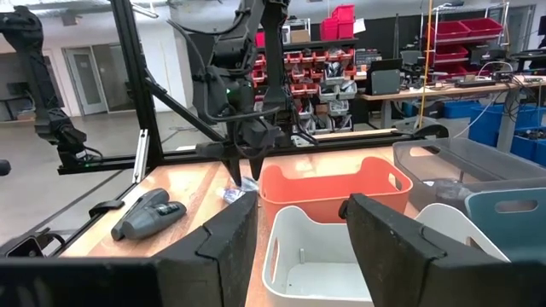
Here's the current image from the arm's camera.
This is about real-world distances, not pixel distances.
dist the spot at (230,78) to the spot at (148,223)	295 mm.
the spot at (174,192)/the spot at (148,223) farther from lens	The spot at (174,192).
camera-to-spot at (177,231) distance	504 mm.
